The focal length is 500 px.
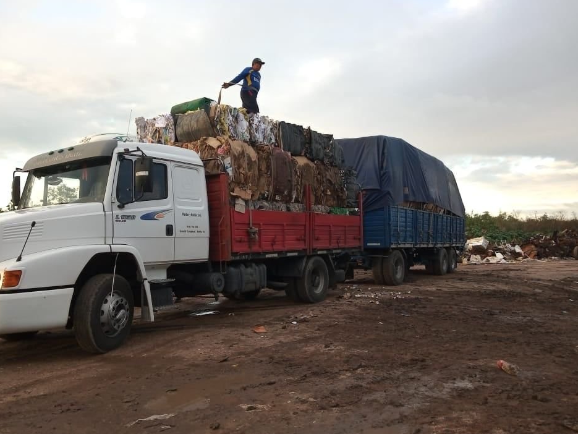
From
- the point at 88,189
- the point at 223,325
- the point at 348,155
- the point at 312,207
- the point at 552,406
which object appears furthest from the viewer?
the point at 348,155

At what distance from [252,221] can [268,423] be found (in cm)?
504

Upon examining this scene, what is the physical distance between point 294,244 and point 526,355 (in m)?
4.87

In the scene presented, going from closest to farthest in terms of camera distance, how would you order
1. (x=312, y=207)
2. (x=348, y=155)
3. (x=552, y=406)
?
(x=552, y=406)
(x=312, y=207)
(x=348, y=155)

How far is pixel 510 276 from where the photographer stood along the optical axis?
700 inches

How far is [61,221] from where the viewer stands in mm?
5971

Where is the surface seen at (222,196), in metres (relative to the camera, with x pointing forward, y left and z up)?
(8.09, 1.08, 0.33)

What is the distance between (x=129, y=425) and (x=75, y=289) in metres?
2.69

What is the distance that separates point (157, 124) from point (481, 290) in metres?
9.00

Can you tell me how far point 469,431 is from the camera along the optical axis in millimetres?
3610

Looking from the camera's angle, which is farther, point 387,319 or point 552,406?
point 387,319

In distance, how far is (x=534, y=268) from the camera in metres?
22.8

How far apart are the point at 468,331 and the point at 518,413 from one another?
347 cm

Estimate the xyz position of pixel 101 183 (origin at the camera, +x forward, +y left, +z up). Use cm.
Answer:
(656, 248, 44)

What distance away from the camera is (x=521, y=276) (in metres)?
17.7

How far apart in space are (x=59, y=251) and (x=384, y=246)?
937cm

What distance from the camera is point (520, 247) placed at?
31338 millimetres

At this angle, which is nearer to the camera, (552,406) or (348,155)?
(552,406)

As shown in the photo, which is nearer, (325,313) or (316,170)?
(325,313)

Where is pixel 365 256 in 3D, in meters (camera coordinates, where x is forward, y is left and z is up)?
(13.76, -2.09, -1.10)

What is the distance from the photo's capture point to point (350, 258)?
12.6 m

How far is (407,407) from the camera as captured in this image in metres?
4.19

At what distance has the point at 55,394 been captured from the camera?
15.5 feet
